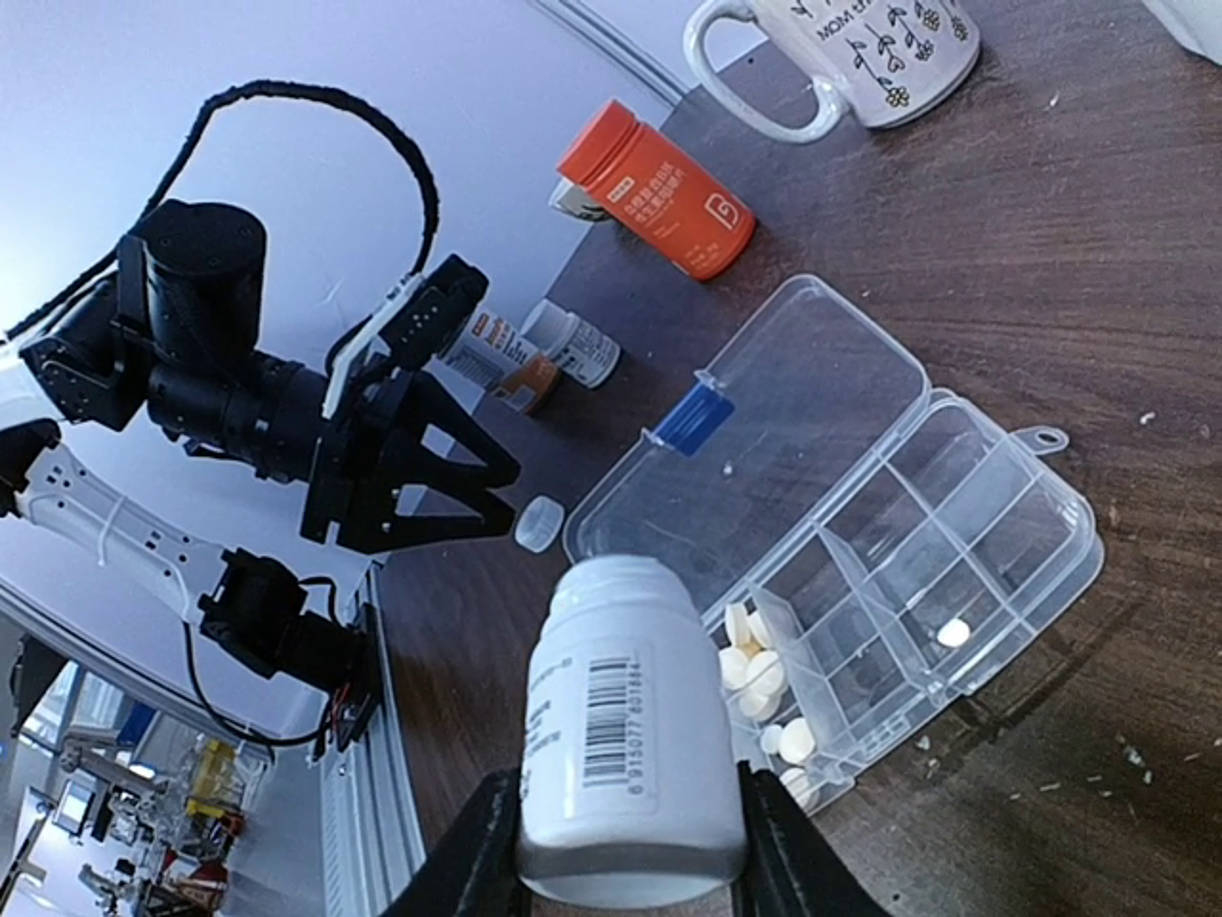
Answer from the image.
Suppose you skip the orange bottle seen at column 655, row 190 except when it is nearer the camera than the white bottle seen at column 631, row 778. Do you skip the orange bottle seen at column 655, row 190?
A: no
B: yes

B

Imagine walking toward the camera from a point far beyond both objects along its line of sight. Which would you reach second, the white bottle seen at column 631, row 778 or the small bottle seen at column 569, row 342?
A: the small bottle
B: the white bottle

B

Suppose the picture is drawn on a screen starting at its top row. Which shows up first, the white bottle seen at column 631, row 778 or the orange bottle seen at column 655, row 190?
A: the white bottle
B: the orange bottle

B

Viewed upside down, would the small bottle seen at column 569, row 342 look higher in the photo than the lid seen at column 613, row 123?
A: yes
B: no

A

